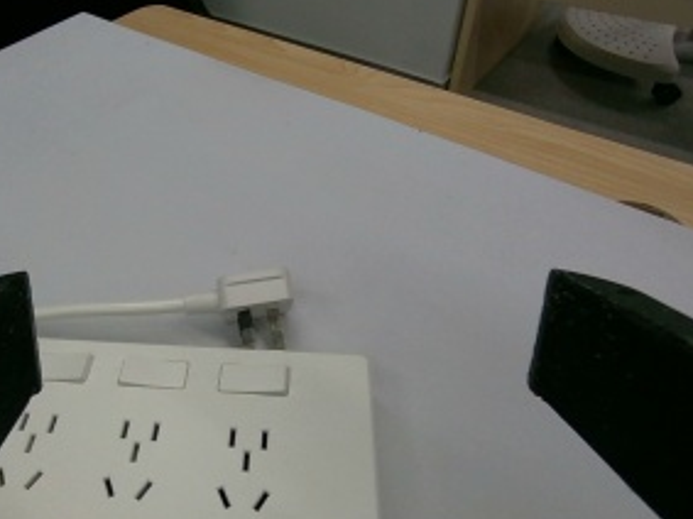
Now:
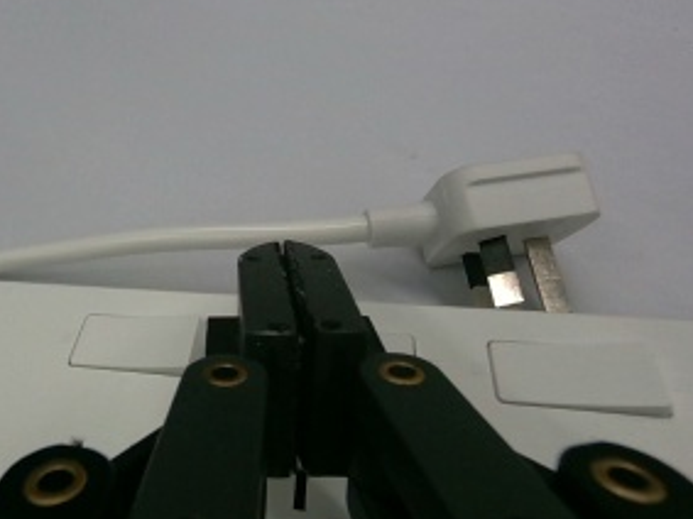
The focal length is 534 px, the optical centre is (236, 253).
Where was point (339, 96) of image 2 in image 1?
[199, 209]
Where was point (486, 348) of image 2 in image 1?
[220, 367]
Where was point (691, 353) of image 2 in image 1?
[306, 367]
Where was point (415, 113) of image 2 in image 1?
[242, 223]
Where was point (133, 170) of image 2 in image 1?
[65, 260]
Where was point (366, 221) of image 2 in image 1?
[183, 301]
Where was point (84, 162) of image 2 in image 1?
[35, 254]
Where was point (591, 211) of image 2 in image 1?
[287, 298]
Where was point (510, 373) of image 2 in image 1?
[226, 378]
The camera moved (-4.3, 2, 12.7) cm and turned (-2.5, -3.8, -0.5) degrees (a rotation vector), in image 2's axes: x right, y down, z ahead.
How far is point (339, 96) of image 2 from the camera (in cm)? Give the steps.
Match in image 1: (199, 209)
Lens distortion: small
Without the rotation = (199, 209) rotated by (2.5, 3.8, 0.5) degrees = (235, 185)
Shift in x = 235 - 339 = -104 px
Pixels from centre = 235 - 236 = -1 px
Depth = (focal length · move right - pixels from centre · move ahead) / shift = (534 · (-4.3) - (-1) · 12.7) / (-104) = (-2296.2 - (-12.7)) / (-104) = -2283.5 / (-104) = 22.0 cm
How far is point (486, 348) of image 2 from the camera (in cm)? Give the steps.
Match in image 1: (220, 367)
Lens distortion: small
Without the rotation = (220, 367) rotated by (2.5, 3.8, 0.5) degrees = (255, 343)
Shift in x = 255 - 486 = -231 px
Pixels from centre = 255 - 236 = 19 px
Depth = (focal length · move right - pixels from centre · move ahead) / shift = (534 · (-4.3) - 19 · 12.7) / (-231) = (-2296.2 - 241.3) / (-231) = -2537.5 / (-231) = 11.0 cm
